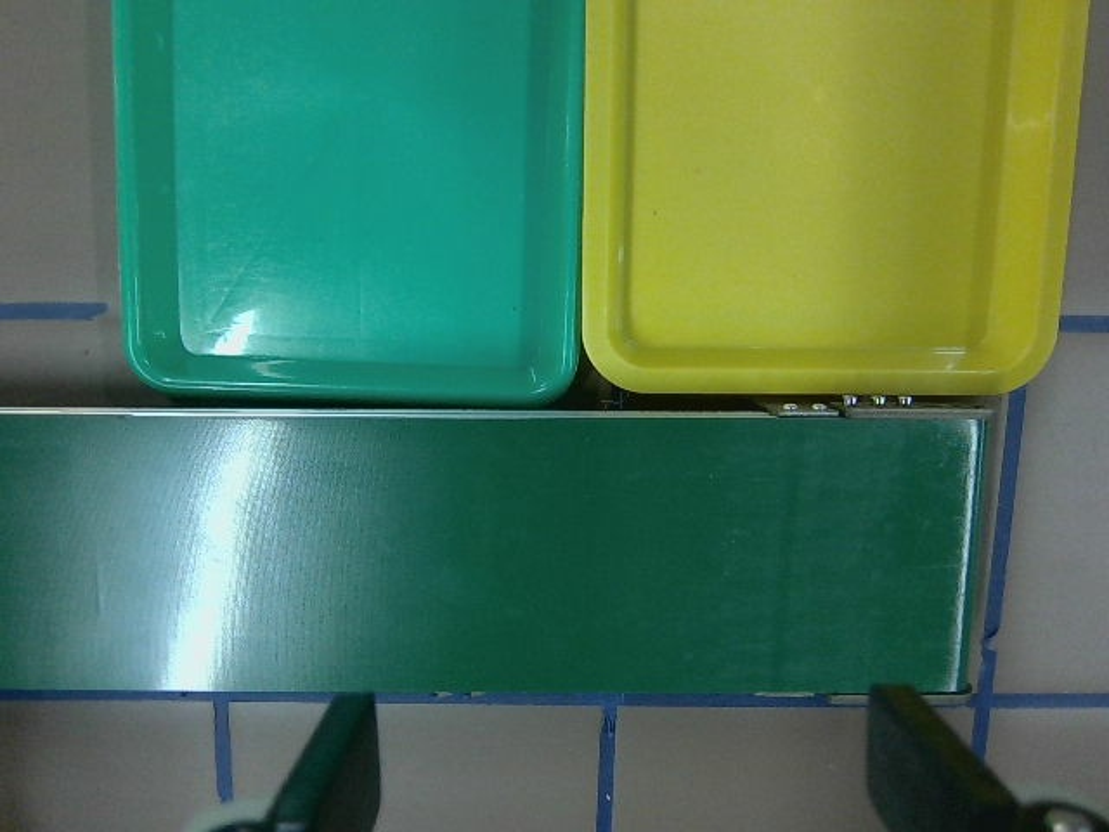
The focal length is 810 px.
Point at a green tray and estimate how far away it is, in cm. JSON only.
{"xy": [352, 172], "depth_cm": 45.4}
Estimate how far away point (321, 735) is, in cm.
12.9
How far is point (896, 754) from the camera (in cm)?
13.2
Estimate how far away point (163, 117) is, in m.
0.443
